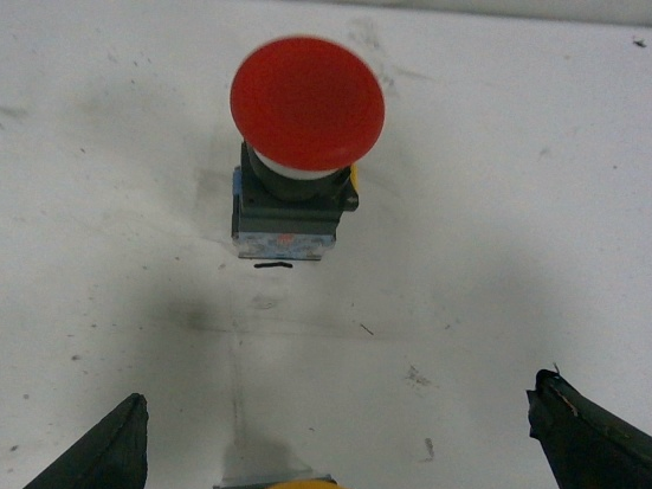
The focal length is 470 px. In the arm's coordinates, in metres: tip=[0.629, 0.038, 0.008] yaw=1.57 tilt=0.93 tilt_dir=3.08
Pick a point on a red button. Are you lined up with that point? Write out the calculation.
Red button: at (308, 105)
Going straight down, the gripper lands at: (286, 432)
Error right in the image ≈ -0.005 m, ignoring height (the point only appears right of the landing spot because of the viewpoint)
Error up in the image ≈ 0.067 m
Image right, in the arm's axes = (cos(yaw), sin(yaw)) = (cos(1.57), sin(1.57)) = (0.001, 1.000)
Image up, in the arm's axes = (-sin(yaw), cos(yaw)) = (-1.000, 0.001)
Move = error right × image right + error up × image up = -0.005 × (0.001, 1.000) + 0.067 × (-1.000, 0.001) = (-0.067, -0.005) m
Target = tip + move = (0.629, 0.038) + (-0.067, -0.005) = (0.562, 0.033) m
Length of the move = √((-0.067)² + (-0.005)²) = 0.067 m
Lined up (within 0.02 m)? 0.067 ≥ 0.02, so no
